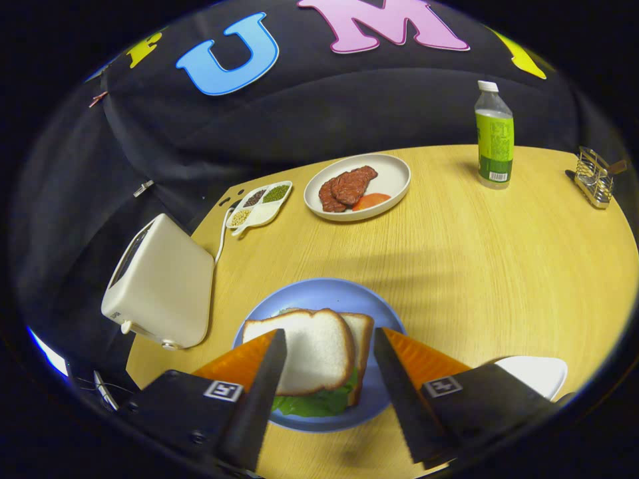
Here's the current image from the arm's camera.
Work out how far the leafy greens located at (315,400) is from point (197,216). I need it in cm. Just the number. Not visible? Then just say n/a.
98.5
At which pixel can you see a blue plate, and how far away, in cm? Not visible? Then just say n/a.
(325,296), 23.6 centimeters
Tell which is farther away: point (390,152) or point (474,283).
point (390,152)
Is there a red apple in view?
Nope
